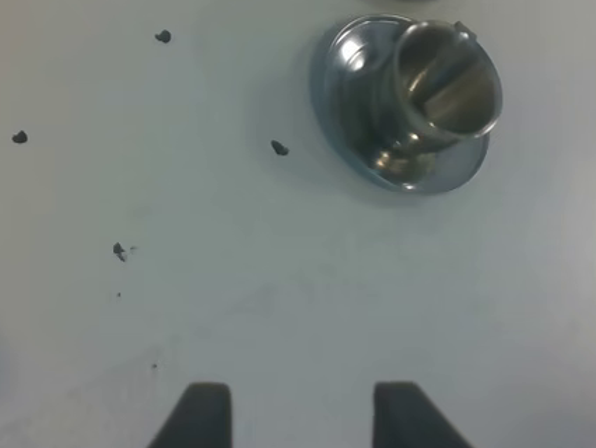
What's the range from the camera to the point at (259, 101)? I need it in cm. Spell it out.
thirty-seven centimetres
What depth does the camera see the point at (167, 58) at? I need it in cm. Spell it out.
thirty-five centimetres
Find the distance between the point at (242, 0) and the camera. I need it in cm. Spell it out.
thirty-eight centimetres
